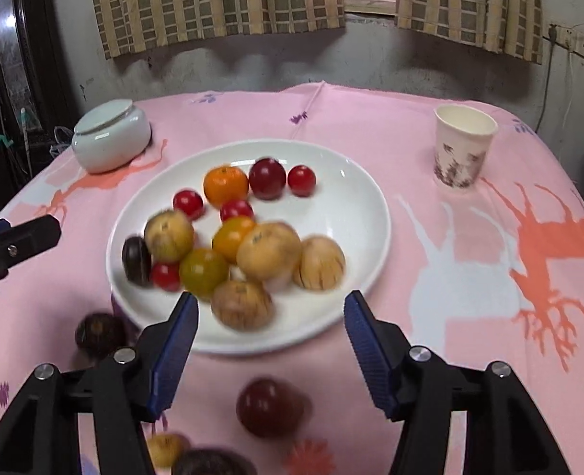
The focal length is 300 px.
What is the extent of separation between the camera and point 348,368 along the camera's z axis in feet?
0.604

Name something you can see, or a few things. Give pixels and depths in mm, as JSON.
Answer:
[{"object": "dark red plum", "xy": [269, 408], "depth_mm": 142}, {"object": "white plate", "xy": [367, 206], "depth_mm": 260}, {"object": "lidded white jar", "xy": [109, 139], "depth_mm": 352}, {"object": "paper cup", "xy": [461, 151], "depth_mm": 251}]

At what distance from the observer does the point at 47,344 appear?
0.192m

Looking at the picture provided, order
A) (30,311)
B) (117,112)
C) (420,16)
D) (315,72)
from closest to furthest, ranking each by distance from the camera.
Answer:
(30,311)
(117,112)
(420,16)
(315,72)

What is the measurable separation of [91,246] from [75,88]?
1389 millimetres

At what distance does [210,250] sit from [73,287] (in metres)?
0.168

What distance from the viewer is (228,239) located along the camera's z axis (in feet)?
0.740

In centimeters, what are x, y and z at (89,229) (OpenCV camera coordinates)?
(-24.2, -0.7, 29.3)

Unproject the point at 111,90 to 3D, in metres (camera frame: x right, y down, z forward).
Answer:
(-0.811, -0.662, 1.031)

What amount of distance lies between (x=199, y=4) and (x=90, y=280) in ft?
2.783

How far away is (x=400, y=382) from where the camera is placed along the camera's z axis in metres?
0.072

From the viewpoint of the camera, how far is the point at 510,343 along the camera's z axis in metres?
0.168

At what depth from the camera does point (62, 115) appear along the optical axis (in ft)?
3.296

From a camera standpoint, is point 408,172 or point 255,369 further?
point 408,172

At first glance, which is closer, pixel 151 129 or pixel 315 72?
pixel 151 129

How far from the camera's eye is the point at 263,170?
0.927 ft

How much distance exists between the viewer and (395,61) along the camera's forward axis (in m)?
0.766

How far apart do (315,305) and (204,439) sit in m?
0.124
